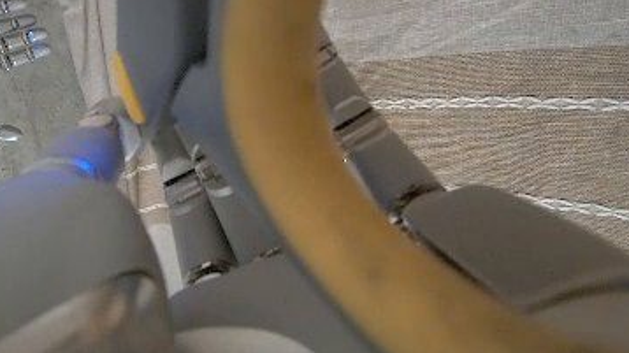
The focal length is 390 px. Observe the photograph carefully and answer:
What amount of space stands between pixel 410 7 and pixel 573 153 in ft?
0.734

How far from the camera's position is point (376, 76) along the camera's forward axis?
21.55 inches

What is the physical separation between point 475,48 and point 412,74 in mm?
71

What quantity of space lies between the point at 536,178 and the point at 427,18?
0.677 feet

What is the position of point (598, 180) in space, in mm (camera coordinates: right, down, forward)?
(283, 1, 490)

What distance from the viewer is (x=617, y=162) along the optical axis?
0.477 meters

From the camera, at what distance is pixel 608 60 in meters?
0.448

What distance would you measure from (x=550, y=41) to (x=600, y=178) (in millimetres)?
141

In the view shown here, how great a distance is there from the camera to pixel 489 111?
1.666ft

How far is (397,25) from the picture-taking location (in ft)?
1.685

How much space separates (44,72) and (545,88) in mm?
969

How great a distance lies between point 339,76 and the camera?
0.122m

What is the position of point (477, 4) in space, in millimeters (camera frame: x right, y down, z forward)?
(169, -174, 471)

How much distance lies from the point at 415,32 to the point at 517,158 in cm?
17.6

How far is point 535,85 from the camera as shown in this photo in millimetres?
480

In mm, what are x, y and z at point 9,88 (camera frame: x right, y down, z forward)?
(-705, -186, 767)

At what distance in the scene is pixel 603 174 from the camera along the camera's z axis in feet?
1.596

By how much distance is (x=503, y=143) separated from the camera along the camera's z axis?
20.26 inches
